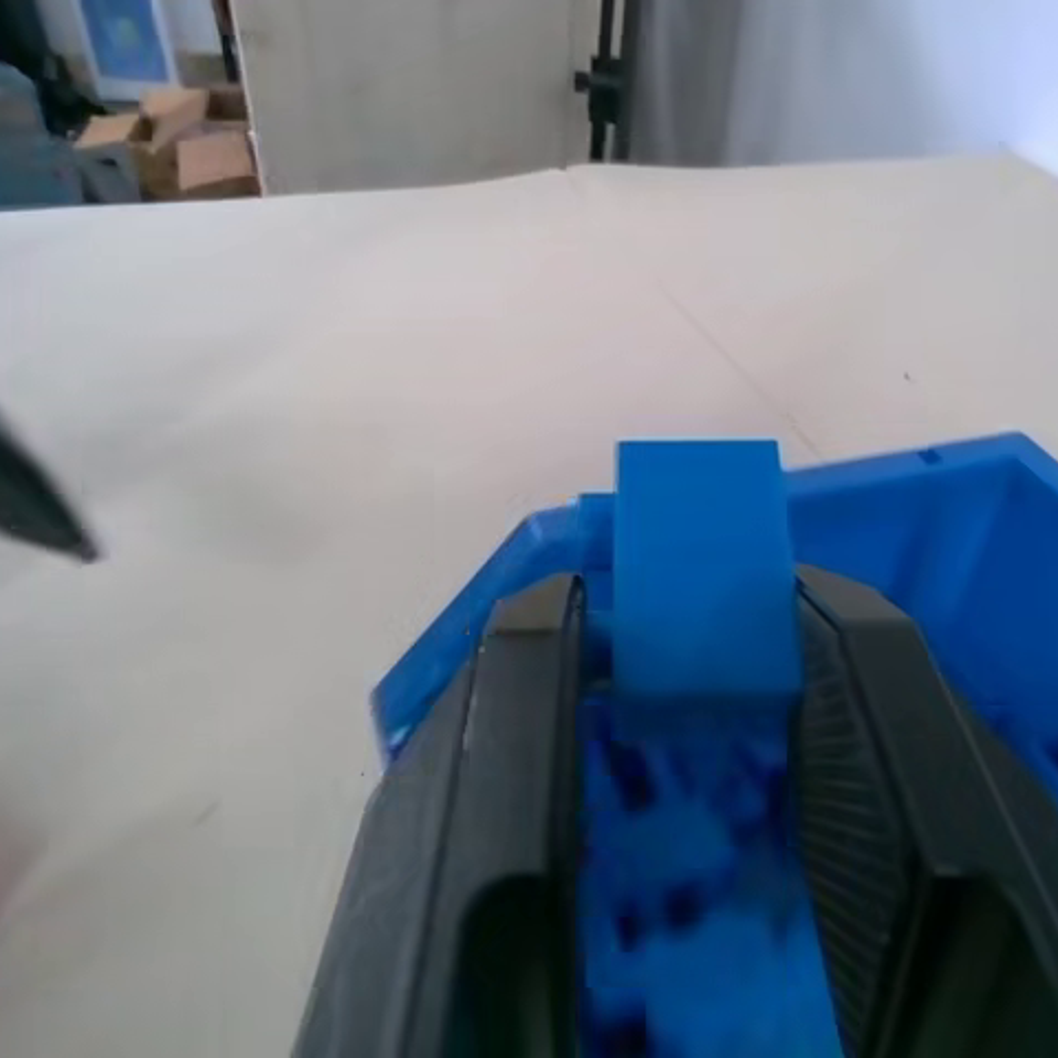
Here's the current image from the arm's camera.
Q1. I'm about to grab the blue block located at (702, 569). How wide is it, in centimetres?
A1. 1.8

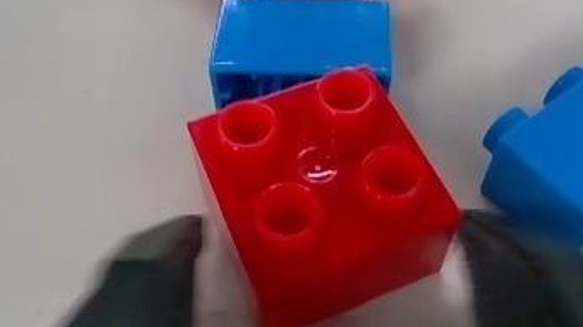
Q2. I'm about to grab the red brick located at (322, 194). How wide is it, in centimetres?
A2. 2.9

